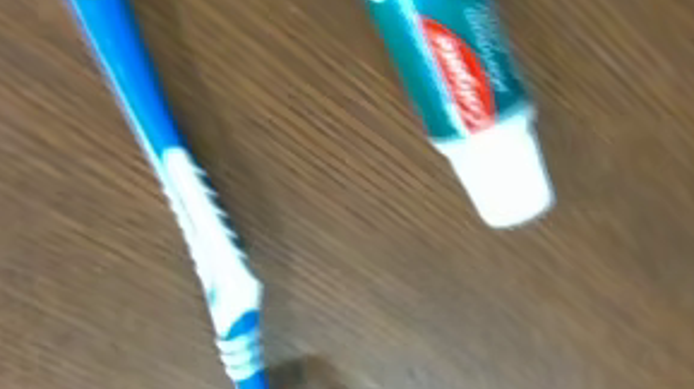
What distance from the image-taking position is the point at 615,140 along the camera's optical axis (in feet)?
0.62

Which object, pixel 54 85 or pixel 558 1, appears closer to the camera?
pixel 54 85

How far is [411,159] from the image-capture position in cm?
17.6

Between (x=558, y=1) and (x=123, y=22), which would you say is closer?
(x=123, y=22)

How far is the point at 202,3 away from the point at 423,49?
4.5 centimetres

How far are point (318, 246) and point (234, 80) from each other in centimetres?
4.1

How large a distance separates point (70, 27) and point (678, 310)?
0.537ft

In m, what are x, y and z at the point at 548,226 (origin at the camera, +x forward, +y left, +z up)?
(0.189, -0.049, -0.008)

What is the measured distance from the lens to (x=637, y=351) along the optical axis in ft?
0.67

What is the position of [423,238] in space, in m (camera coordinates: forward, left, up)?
(0.181, -0.018, -0.010)

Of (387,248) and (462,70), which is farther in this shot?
(387,248)

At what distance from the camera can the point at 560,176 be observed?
187mm

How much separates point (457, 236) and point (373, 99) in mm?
39

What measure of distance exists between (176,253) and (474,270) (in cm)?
7.0

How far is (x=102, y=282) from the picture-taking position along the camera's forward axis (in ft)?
0.54

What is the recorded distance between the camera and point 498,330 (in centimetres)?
19.2

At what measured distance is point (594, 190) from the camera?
0.19 meters

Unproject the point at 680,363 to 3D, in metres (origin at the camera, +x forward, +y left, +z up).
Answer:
(0.210, -0.091, -0.046)

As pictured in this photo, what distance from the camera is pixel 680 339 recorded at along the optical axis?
8.18 inches

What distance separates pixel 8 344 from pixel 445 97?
103 millimetres

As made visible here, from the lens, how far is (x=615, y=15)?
18.1cm
